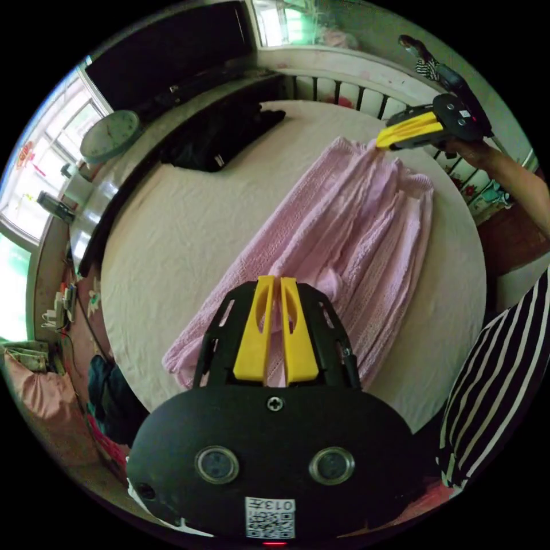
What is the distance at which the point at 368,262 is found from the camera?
0.663 feet

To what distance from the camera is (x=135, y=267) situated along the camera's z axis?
0.874 ft

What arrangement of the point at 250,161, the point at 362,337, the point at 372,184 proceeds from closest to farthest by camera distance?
the point at 362,337, the point at 372,184, the point at 250,161

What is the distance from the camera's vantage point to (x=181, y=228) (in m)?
0.274

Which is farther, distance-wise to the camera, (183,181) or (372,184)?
(183,181)

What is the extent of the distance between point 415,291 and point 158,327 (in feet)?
1.460

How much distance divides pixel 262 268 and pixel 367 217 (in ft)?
0.609

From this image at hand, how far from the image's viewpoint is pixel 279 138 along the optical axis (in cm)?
31.4

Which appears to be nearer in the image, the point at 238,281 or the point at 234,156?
the point at 238,281

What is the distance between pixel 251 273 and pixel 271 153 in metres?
0.287

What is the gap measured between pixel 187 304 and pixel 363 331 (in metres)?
0.268

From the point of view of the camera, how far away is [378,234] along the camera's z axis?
20.0 cm

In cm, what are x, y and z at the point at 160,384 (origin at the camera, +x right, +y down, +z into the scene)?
(-21.8, 19.5, 21.0)

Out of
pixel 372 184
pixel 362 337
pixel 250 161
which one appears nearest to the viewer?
pixel 362 337

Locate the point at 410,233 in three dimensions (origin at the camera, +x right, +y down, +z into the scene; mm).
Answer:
(217, -73, 206)

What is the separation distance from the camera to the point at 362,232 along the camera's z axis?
0.719 ft

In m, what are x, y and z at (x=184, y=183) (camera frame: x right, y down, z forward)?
(-0.222, -0.225, 0.305)

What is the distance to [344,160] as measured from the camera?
10.39 inches

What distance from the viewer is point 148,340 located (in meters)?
0.230

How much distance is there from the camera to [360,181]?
242mm

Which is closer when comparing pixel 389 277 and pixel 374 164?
pixel 389 277

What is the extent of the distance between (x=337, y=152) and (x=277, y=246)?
25.3 centimetres

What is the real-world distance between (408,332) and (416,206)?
22.5 centimetres
